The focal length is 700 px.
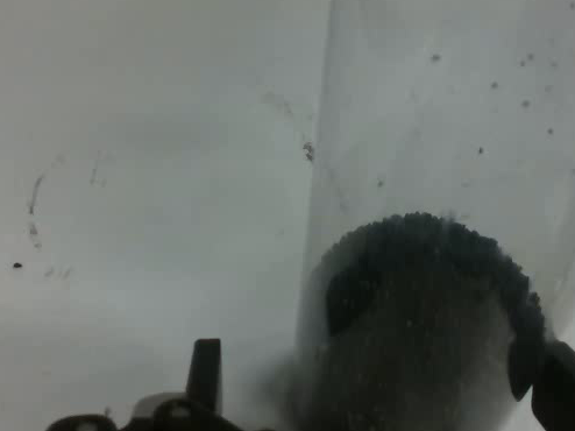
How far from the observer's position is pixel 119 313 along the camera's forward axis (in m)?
0.246

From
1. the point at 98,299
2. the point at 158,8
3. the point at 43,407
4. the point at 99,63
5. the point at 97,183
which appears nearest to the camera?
the point at 43,407

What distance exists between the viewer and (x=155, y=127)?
0.317 meters

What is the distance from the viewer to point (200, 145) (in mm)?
311

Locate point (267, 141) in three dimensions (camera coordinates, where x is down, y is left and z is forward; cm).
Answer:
(-3.3, 0.9, 31.4)

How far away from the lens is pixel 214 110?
32.8cm

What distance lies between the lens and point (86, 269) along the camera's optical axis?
0.260 meters

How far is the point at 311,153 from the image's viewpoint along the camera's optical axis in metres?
0.309

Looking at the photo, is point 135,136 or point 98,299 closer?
point 98,299

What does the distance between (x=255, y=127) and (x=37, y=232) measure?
0.351 ft

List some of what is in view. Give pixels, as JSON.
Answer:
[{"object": "jar", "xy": [442, 303]}]

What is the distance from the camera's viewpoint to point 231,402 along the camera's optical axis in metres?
0.225

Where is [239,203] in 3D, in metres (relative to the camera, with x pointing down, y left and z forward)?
(-0.005, 0.020, 0.287)

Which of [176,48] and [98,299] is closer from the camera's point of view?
[98,299]

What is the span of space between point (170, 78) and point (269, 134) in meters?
0.063

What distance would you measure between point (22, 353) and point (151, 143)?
0.113m

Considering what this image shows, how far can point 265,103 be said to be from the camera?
1.091 feet

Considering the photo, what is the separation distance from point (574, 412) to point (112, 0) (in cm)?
32.5
